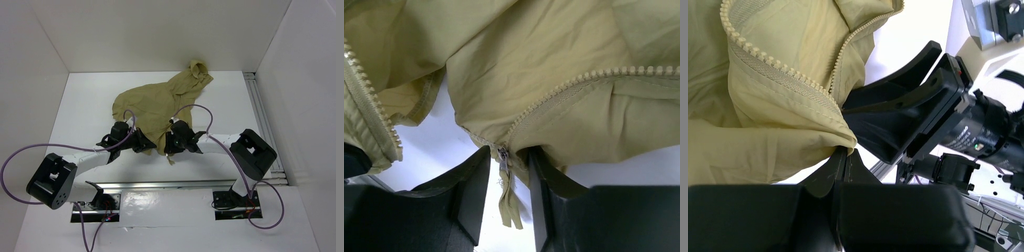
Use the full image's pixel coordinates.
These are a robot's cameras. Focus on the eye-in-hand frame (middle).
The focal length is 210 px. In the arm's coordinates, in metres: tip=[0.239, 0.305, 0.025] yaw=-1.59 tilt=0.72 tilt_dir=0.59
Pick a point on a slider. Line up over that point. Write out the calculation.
Slider: at (502, 154)
Spot straight below the gripper: (508, 150)
Gap right in the image ≈ -0.004 m
Gap up in the image ≈ -0.002 m
Image right, in the arm's axes = (cos(yaw), sin(yaw)) = (cos(-1.59), sin(-1.59)) = (-0.019, -1.000)
Image up, in the arm's axes = (-sin(yaw), cos(yaw)) = (1.000, -0.019)
Move = gap right · image right + gap up · image up = -0.004 · (-0.019, -1.000) + (-0.002) · (1.000, -0.019) = (-0.002, 0.004) m
Target = tip + move = (0.239, 0.305) + (-0.002, 0.004) = (0.237, 0.309) m
Distance to move = √((-0.002)² + 0.004²) = 0.004 m
Lined up to begin with (within 0.02 m)? 0.004 < 0.02, so yes
